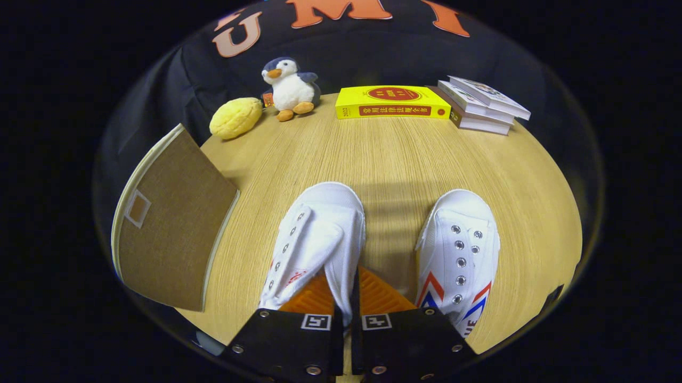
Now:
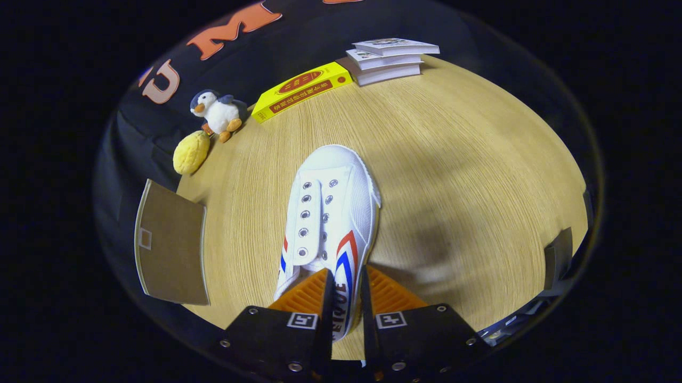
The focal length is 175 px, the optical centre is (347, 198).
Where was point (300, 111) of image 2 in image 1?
[395, 127]
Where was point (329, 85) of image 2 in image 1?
[428, 112]
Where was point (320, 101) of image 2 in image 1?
[418, 126]
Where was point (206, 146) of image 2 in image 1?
[257, 117]
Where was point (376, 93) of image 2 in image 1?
[476, 143]
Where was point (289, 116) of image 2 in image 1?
[381, 127]
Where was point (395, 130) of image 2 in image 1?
[496, 189]
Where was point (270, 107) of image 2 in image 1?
[360, 107]
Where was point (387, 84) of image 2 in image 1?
[482, 136]
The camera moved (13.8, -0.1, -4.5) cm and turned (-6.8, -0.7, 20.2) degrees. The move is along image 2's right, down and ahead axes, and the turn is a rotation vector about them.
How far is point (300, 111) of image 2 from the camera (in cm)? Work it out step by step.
Same point in image 1: (395, 127)
Lens distortion: too large to triangulate
Depth by eye ≈ 33.2 cm
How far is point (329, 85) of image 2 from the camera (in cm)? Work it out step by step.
Same point in image 1: (428, 112)
Lens distortion: too large to triangulate
Depth by eye ≈ 32.6 cm
